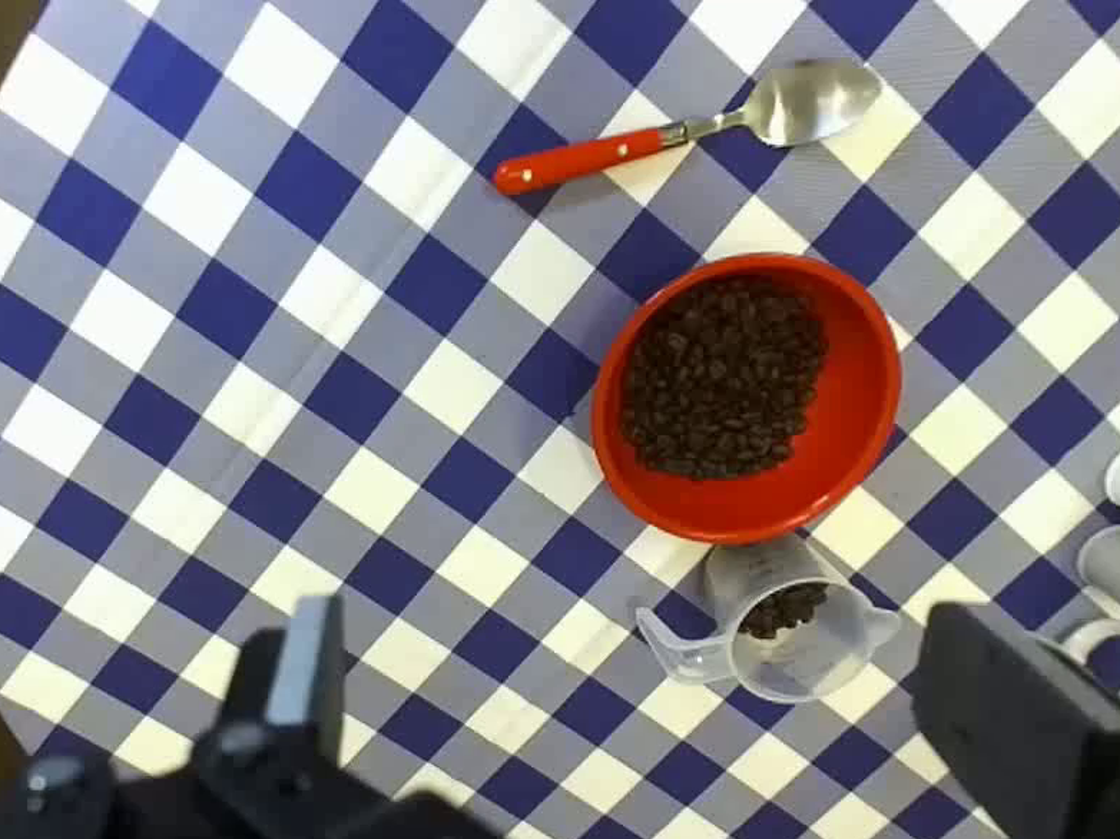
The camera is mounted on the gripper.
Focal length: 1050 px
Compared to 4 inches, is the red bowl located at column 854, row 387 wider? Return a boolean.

True

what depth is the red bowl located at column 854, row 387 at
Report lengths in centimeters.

About 59.6 centimeters.

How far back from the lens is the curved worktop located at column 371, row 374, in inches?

About 23.8 inches.

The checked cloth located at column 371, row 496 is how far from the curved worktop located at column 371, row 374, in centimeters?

About 7.7 centimeters.

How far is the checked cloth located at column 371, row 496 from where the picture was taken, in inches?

About 25.1 inches.

